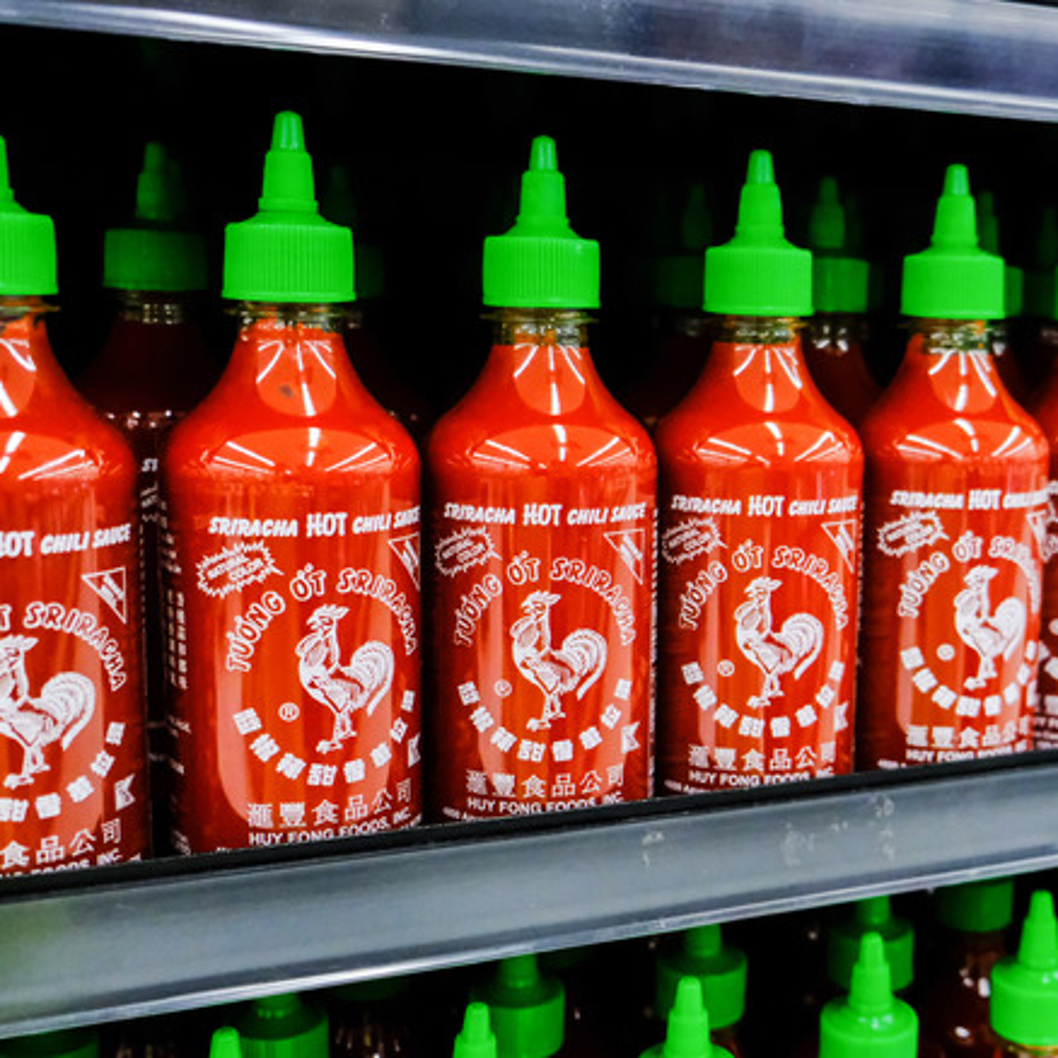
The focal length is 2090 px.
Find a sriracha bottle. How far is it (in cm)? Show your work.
Location: (295, 554)
Endpoints: (288, 119), (295, 836)
Apparent size = sqrt((295 - 288)**2 + (836 - 119)**2) = 717 px
True size ~ 19.3 cm
Depth = focal length * true size / apparent size = 2090 * 19.3 / 717 = 56.3 cm
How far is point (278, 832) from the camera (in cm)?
56.4
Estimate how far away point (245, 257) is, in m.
0.562
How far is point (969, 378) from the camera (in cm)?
65.3
